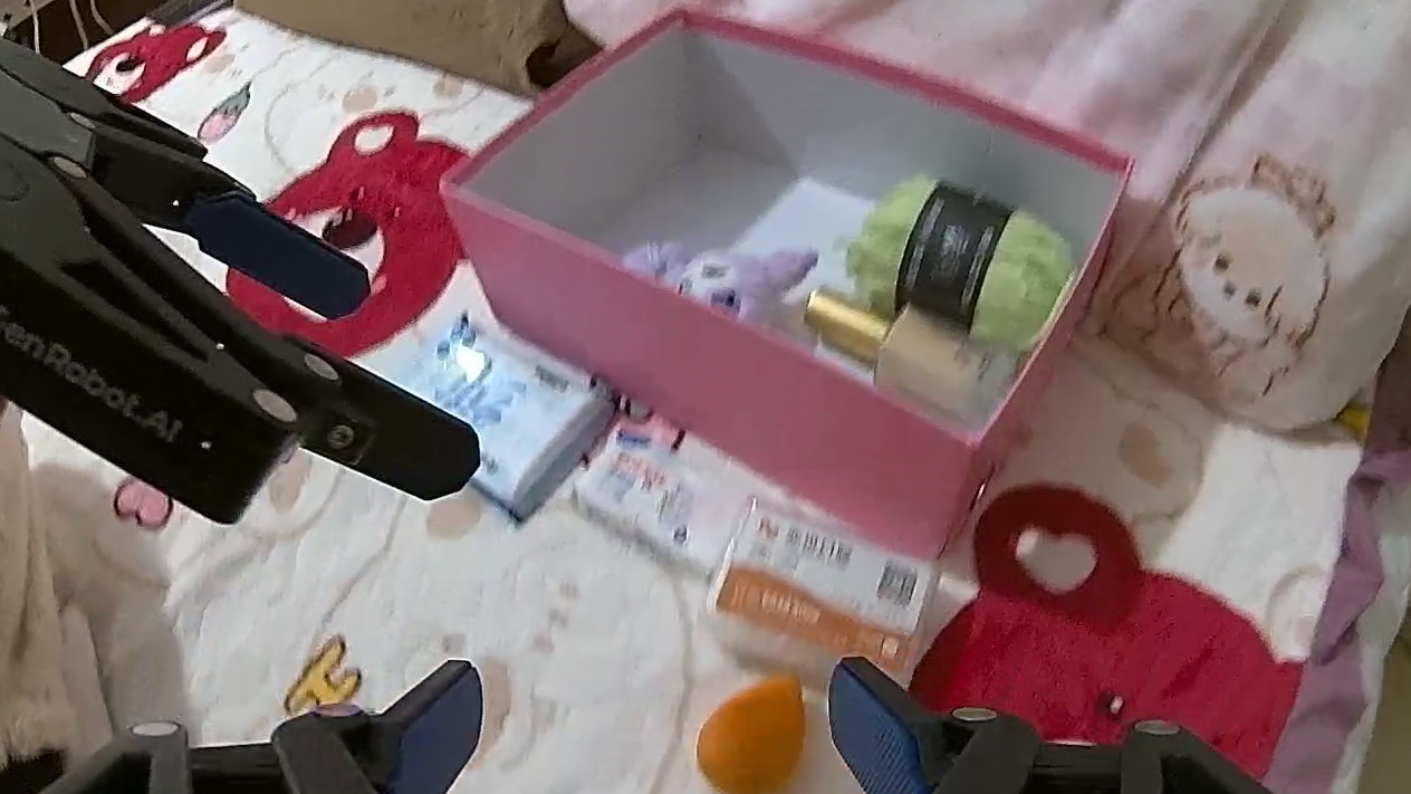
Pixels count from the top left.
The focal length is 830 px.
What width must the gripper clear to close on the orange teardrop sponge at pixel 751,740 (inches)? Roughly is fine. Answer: 2 in
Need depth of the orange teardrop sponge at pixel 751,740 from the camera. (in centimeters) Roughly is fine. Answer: 31 cm
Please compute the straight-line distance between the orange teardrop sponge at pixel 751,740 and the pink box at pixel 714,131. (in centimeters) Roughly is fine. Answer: 40 cm
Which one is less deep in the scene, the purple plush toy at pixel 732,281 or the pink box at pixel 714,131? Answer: the purple plush toy
